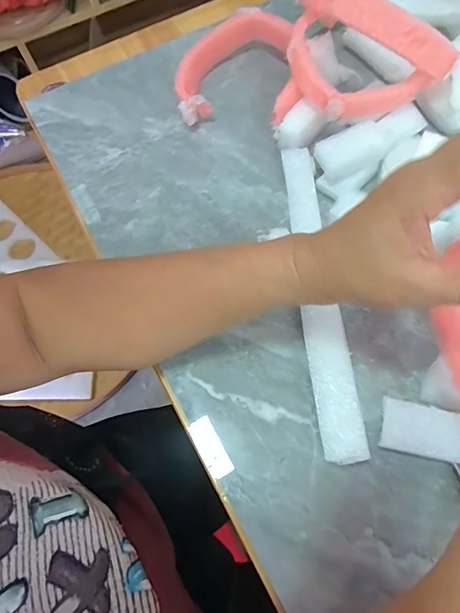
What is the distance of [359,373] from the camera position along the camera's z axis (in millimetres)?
306

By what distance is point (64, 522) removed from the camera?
0.899 feet

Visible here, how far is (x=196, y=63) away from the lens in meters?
0.413

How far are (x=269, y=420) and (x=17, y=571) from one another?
169 millimetres

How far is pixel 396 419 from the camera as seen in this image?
10.69 inches

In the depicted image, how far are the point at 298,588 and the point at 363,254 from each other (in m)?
0.207

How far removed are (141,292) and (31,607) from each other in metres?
0.185

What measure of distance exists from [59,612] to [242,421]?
152 millimetres

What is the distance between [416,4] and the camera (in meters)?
0.397

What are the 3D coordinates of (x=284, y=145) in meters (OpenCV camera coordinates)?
(0.047, -0.137, 0.360)

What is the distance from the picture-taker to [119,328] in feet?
0.907

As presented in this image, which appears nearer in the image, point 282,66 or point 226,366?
point 226,366

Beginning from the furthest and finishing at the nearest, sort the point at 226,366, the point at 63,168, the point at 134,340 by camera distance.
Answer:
the point at 63,168 > the point at 226,366 > the point at 134,340

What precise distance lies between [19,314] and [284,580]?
239mm

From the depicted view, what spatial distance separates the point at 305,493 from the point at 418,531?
7.3cm

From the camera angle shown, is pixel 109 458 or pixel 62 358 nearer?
pixel 62 358

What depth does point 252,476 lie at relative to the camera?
28.5 cm

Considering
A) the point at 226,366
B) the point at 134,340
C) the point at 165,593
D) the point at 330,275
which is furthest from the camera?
the point at 165,593

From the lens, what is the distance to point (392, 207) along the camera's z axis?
19.2 centimetres

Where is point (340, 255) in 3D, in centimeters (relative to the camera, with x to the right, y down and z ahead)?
(5.7, -2.6, 21.4)

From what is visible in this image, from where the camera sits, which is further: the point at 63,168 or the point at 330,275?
the point at 63,168

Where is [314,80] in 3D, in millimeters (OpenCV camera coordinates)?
(71, -187, 352)

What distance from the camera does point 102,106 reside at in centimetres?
42.2
